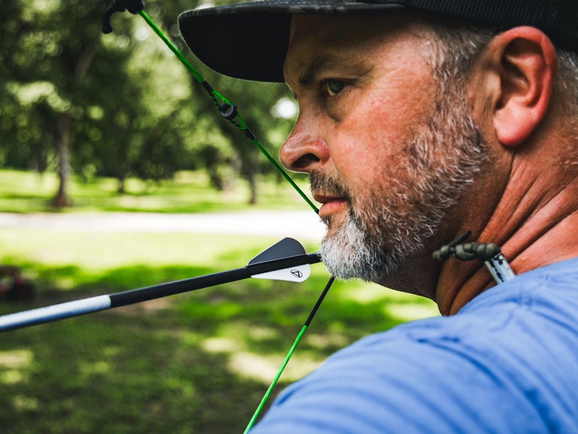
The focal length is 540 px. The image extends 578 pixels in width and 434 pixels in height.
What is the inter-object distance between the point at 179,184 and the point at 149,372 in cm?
4990

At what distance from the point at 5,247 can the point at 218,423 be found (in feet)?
35.3

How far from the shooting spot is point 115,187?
41.6m

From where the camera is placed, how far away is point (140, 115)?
31.8m

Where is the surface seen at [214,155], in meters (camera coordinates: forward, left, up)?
(44.57, 6.15, 5.03)

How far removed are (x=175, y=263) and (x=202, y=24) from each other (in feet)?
35.2

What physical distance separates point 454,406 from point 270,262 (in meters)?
0.74

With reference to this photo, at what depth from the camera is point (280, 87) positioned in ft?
85.0

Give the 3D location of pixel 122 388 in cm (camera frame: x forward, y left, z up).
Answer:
(522, 160, -165)

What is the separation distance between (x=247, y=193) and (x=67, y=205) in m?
18.7

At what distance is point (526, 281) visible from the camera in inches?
31.3

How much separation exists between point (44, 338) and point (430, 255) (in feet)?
22.1

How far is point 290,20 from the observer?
50.5 inches

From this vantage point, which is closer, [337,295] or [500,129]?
[500,129]

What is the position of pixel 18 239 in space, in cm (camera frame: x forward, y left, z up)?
(1450, 719, -60)

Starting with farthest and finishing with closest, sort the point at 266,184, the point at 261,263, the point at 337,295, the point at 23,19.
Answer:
the point at 266,184 → the point at 23,19 → the point at 337,295 → the point at 261,263

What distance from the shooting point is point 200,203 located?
2995 centimetres

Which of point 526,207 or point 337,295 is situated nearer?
point 526,207

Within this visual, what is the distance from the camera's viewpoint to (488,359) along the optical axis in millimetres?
647

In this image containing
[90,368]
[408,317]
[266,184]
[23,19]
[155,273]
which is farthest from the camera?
[266,184]

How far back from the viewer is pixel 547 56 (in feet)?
3.03

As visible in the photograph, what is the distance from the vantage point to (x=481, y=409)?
615 millimetres

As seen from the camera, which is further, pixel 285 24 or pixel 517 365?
pixel 285 24
